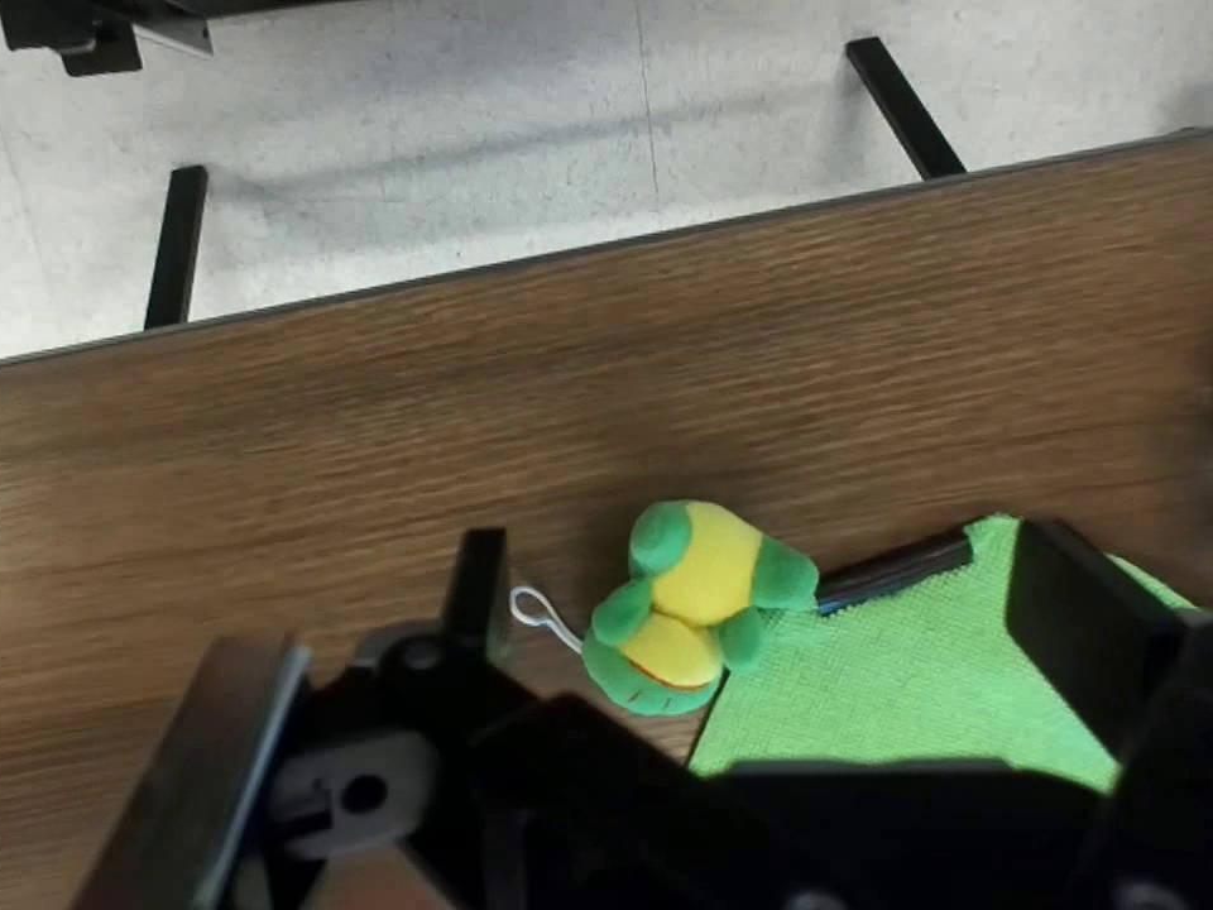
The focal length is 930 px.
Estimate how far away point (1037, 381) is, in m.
0.272
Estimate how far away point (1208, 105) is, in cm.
96.4
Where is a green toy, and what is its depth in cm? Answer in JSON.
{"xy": [677, 627], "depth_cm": 26.7}
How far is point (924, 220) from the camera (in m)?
0.256
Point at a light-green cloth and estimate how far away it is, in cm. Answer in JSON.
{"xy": [891, 680], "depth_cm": 29.5}
